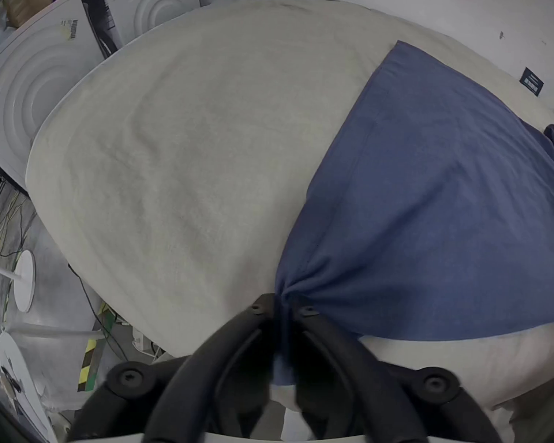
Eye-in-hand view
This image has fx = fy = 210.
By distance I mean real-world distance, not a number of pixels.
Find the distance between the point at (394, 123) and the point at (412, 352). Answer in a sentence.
A straight line from the point at (394, 123) to the point at (412, 352) would be 7.5 inches long.
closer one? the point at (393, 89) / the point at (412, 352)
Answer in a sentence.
Between the point at (393, 89) and the point at (412, 352), the one more in the foreground is the point at (412, 352).
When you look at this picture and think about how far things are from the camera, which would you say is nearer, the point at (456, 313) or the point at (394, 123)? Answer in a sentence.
In the depth comparison of the point at (456, 313) and the point at (394, 123), the closer one is the point at (456, 313).
